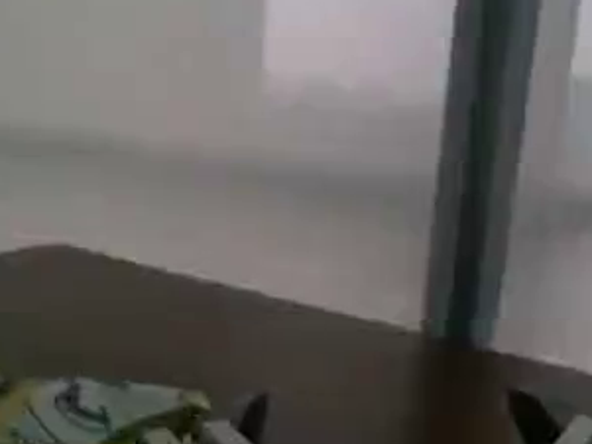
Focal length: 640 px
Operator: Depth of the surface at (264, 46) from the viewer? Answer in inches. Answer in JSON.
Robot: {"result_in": 31.8}
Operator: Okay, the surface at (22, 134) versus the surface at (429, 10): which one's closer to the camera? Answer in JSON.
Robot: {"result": "surface at (429, 10)"}
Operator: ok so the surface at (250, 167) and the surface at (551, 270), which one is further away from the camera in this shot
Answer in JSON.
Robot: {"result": "surface at (250, 167)"}
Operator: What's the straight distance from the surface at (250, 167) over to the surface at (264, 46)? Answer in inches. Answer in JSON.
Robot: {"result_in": 6.0}
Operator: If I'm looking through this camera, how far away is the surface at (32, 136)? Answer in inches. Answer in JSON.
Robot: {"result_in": 40.5}
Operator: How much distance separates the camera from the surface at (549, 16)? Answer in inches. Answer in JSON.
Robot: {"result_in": 25.0}
